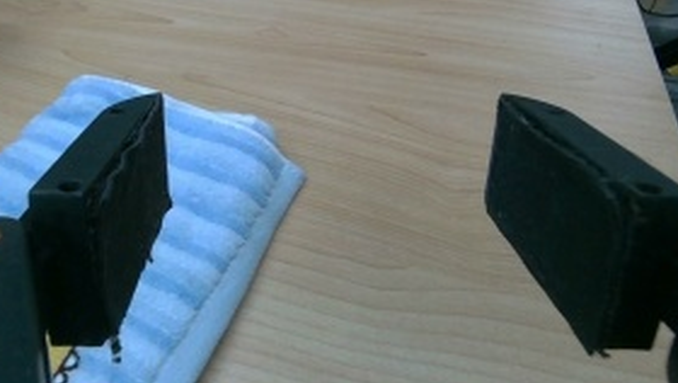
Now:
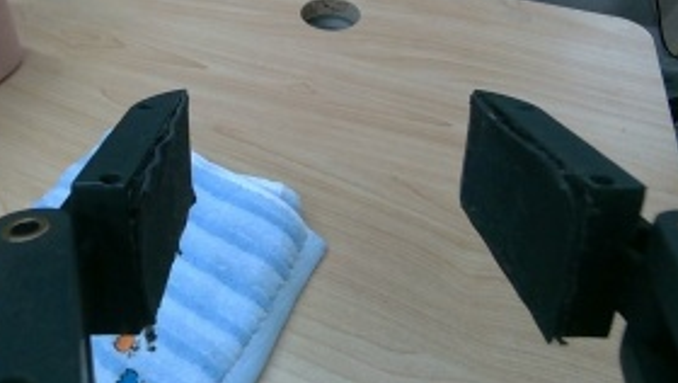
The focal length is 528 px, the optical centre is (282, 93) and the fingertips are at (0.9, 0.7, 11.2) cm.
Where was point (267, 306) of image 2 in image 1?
[245, 233]
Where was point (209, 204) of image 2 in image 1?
[179, 142]
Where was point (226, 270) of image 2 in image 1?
[199, 202]
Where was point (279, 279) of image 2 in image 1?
[256, 207]
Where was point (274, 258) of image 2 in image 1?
[250, 185]
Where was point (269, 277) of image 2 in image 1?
[246, 204]
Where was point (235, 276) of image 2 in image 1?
[209, 207]
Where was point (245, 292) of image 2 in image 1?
[221, 221]
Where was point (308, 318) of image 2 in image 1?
[290, 245]
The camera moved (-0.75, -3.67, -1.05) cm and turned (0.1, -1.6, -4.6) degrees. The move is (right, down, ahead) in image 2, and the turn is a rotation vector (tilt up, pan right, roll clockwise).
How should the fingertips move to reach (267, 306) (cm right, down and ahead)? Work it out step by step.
Match in image 1: (245, 233)
Lens distortion: small
Without the rotation = (245, 233) rotated by (-0.1, 1.6, 4.6) degrees = (249, 231)
Shift in y = 231 - 306 = -75 px
Pixels from centre = 231 - 93 = 138 px
Depth = (focal length * move down - pixels from centre * move ahead) / shift = (528 * (-3.67) - 138 * (-1.05)) / (-75) = (-1937.76 - (-144.9)) / (-75) = -1792.86 / (-75) = 23.9 cm
Right of the camera = (x - centre x) * depth / focal length = (267 - 282) * 23.9 / 528 = -0.7 cm
Down from the camera = (y - centre y) * depth / focal length = (306 - 93) * 23.9 / 528 = 9.6 cm
From the fingertips = (right, down, depth) - fingertips = (-0.7, 9.6, 23.9) - (0.9, 0.7, 11.2) = (-1.6, 8.9, 12.7) cm
If I closed now, would that point be between the fingertips? no
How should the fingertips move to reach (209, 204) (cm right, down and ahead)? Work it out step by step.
Match in image 1: (179, 142)
Lens distortion: small
Without the rotation = (179, 142) rotated by (-0.1, 1.6, 4.6) degrees = (191, 135)
Shift in y = 135 - 204 = -69 px
Pixels from centre = 135 - 93 = 42 px
Depth = (focal length * move down - pixels from centre * move ahead) / shift = (528 * (-3.67) - 42 * (-1.05)) / (-69) = (-1937.76 - (-44.1)) / (-69) = -1893.66 / (-69) = 27.4 cm
Right of the camera = (x - centre x) * depth / focal length = (209 - 282) * 27.4 / 528 = -3.8 cm
Down from the camera = (y - centre y) * depth / focal length = (204 - 93) * 27.4 / 528 = 5.8 cm
From the fingertips = (right, down, depth) - fingertips = (-3.8, 5.8, 27.4) - (0.9, 0.7, 11.2) = (-4.7, 5.1, 16.2) cm
If I closed now, would that point be between the fingertips? no
